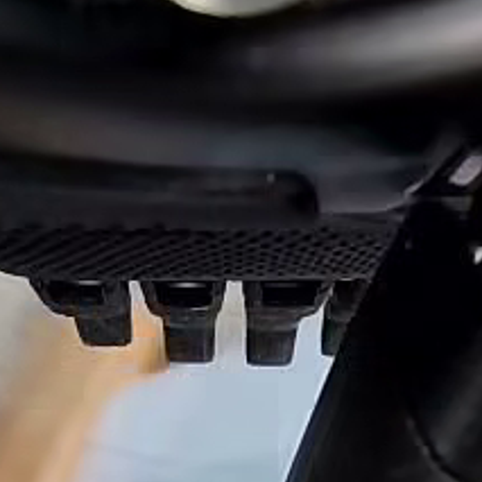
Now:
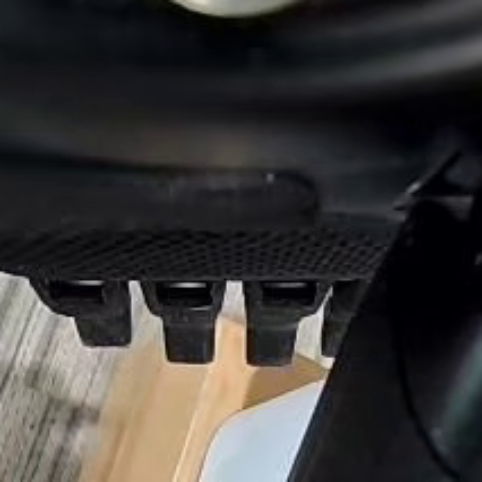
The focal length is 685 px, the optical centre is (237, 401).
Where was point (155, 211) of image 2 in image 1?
on the gripper
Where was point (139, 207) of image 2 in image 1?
on the gripper
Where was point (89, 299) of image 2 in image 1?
on the gripper
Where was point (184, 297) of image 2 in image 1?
on the gripper
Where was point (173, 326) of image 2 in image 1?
on the gripper
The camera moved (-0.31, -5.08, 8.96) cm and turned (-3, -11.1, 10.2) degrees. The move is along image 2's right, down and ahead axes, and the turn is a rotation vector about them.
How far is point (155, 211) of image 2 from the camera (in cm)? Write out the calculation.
Same point in image 1: it moves with the camera, so can't triangulate
Depth ≈ 6.6 cm
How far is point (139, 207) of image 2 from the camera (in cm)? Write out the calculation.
Same point in image 1: it moves with the camera, so can't triangulate
Depth ≈ 6.5 cm
